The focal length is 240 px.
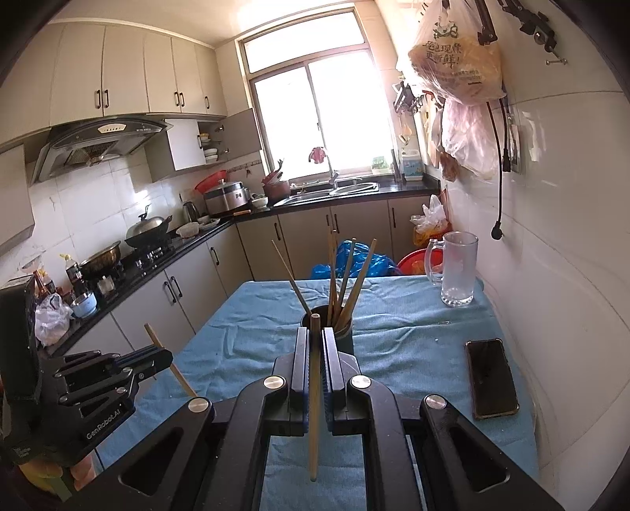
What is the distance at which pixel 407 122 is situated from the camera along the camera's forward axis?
143.4cm

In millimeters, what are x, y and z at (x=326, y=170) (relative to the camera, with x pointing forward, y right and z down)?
(1987, 142, -884)

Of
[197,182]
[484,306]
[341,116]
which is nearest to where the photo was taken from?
[484,306]

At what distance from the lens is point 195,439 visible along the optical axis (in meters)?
0.049

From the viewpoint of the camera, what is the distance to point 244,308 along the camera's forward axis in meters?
0.646

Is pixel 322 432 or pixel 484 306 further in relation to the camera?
pixel 484 306

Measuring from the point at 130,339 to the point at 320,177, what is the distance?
1.883 m

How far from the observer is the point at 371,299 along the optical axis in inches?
22.23

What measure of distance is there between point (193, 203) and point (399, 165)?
1.685 meters

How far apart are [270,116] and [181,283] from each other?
1.670 metres

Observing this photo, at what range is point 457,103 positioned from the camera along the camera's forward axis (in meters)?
0.450

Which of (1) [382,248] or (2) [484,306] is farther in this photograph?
(1) [382,248]

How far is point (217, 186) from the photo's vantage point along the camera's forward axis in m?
1.654

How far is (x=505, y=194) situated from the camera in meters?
0.474

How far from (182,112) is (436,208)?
1.801 meters

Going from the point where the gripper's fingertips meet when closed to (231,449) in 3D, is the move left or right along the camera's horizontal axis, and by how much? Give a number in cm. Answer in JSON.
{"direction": "left", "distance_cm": 2.2}

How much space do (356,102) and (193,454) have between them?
2197 mm

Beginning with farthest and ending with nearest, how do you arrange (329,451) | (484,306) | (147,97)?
(147,97)
(484,306)
(329,451)

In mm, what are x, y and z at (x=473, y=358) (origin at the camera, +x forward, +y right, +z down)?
(323, 278, 148)

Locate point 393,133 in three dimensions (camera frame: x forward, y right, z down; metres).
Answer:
(1.573, 0.644, -1.072)

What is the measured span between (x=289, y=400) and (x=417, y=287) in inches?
22.19

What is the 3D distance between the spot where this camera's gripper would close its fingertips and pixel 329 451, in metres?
0.247

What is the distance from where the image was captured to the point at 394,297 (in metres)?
0.552

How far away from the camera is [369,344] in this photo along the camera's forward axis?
0.434m

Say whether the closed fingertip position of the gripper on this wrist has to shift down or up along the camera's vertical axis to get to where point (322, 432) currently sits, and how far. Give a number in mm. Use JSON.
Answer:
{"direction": "down", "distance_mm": 194}

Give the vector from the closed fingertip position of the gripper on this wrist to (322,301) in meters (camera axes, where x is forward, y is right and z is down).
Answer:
(0.472, 0.029, 0.039)
